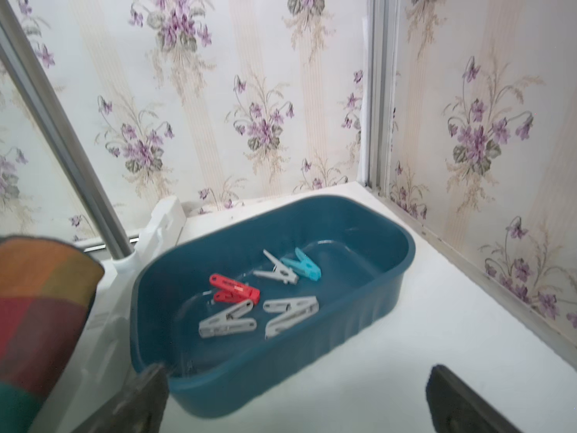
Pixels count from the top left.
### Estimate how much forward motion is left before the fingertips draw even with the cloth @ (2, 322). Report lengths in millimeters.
26 mm.

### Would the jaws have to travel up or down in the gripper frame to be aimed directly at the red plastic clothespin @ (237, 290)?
Down.

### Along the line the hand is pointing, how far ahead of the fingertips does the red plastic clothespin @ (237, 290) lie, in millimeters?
165 mm.

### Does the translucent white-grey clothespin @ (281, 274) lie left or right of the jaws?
Left.

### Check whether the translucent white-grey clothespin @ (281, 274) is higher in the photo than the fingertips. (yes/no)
Yes.

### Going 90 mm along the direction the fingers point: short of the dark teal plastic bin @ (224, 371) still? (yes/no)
No.

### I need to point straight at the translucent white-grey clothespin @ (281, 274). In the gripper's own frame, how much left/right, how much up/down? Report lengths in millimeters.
16 mm to the left / 92 mm down.

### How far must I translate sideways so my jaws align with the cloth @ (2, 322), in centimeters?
13.4 cm to the left.

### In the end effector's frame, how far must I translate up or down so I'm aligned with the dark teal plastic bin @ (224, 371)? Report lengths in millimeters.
56 mm down.

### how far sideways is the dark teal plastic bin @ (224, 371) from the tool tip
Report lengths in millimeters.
43 mm to the left.

